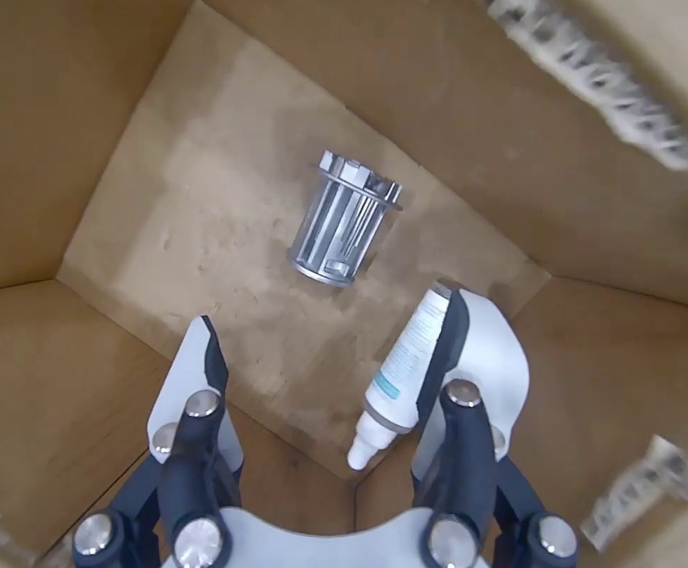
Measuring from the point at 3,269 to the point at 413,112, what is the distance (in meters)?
0.257

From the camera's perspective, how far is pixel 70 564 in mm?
121

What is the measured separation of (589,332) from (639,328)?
0.087 ft

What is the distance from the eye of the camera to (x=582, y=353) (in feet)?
0.533

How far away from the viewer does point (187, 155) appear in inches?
8.78

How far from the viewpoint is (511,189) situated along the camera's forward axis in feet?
0.490

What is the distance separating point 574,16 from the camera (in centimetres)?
6.4

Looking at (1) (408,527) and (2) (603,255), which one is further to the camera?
(2) (603,255)

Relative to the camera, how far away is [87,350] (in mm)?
213

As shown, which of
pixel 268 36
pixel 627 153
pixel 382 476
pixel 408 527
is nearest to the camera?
pixel 408 527

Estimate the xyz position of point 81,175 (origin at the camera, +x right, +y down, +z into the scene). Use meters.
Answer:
(-0.169, -0.069, 0.212)

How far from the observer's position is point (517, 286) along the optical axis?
226mm

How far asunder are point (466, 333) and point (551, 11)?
73mm

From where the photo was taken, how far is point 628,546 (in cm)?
9.6

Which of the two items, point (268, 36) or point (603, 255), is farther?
point (268, 36)

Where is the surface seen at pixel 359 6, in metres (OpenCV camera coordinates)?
(0.005, -0.085, 0.103)

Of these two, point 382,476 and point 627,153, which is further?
point 382,476

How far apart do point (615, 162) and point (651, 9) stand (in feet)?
0.118

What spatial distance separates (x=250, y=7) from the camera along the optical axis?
0.161 meters

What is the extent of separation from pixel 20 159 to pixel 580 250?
0.285 meters

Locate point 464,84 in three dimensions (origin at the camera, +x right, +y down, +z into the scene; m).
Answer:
(0.037, -0.061, 0.104)

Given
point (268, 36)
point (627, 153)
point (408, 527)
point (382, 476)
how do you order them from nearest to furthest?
1. point (408, 527)
2. point (627, 153)
3. point (268, 36)
4. point (382, 476)

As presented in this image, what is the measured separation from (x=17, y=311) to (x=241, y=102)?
19.2cm
